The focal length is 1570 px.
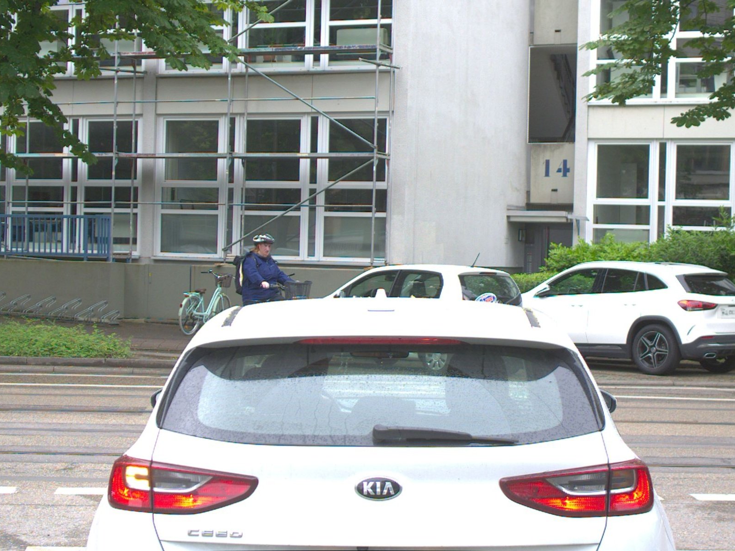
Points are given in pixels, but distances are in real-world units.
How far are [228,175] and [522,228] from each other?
6854 millimetres

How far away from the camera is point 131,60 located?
103ft

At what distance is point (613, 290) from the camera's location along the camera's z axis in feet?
74.8

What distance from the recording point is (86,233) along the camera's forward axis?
33.2 m

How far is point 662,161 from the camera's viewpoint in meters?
35.2

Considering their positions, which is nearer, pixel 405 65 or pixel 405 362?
pixel 405 362

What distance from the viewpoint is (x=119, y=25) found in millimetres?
27181

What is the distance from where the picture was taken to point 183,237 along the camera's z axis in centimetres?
3245

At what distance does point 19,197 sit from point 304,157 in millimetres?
6151

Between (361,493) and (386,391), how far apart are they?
0.33m

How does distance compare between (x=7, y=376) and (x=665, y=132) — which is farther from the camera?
(x=665, y=132)

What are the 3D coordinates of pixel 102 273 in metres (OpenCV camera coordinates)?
(-5.20, -0.04, 30.85)

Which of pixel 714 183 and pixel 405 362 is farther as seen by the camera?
pixel 714 183

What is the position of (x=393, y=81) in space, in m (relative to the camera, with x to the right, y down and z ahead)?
(0.50, -3.68, 30.12)

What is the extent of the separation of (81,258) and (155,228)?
1.86 metres

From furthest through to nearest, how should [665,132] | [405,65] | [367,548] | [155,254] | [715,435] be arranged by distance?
[665,132], [155,254], [405,65], [715,435], [367,548]

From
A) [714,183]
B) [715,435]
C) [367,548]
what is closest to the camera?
[367,548]

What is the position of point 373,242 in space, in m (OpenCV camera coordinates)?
(0.12, -0.64, 30.61)

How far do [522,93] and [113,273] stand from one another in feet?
35.0

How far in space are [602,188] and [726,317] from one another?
14322 millimetres

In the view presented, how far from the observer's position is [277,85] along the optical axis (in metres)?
31.2

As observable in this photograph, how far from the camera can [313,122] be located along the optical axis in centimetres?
3085

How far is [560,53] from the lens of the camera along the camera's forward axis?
3875 centimetres
